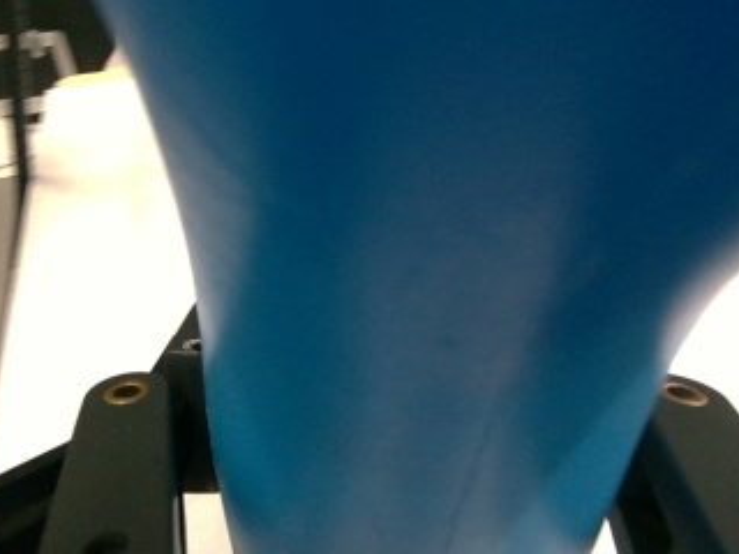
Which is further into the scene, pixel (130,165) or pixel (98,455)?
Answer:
pixel (130,165)
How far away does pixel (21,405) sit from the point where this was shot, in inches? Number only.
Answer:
8.2
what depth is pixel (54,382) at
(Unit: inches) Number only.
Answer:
8.6
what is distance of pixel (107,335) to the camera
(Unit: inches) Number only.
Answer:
9.5
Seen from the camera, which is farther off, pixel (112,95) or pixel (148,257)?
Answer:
pixel (112,95)
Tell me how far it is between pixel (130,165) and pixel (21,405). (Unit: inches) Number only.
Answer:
8.3
